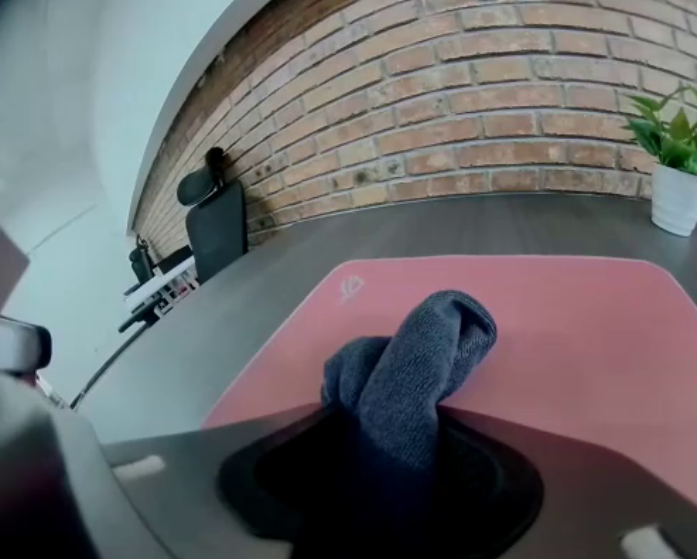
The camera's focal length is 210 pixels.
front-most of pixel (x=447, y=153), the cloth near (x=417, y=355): the cloth near (x=417, y=355)
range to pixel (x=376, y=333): 166 mm
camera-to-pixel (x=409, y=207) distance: 479 mm
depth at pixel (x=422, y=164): 462 mm
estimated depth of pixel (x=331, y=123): 517 mm
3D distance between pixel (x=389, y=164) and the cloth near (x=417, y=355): 535 mm
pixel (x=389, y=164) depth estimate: 503 mm
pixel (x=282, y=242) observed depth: 565 mm
